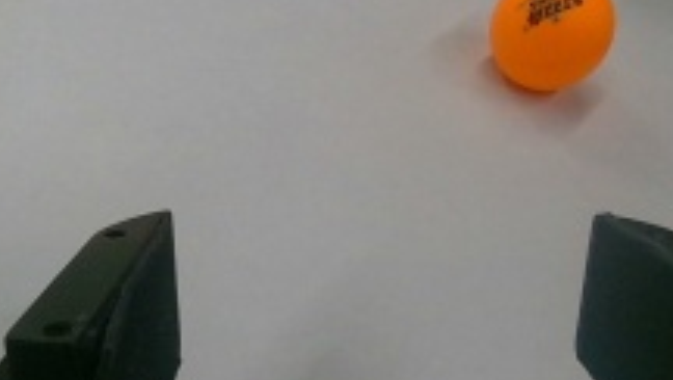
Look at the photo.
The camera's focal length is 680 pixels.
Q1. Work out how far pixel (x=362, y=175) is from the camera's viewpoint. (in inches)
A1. 7.9

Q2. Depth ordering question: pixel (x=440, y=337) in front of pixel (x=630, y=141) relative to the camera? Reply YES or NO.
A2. YES

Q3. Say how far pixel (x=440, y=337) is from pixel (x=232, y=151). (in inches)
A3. 3.1

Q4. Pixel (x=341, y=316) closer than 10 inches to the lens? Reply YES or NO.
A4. YES

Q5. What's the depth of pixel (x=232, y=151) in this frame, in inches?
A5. 7.7

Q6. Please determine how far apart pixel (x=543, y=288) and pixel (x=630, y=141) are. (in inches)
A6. 3.2

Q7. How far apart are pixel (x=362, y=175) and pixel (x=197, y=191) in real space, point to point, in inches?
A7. 1.9

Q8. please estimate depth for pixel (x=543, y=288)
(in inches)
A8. 7.2

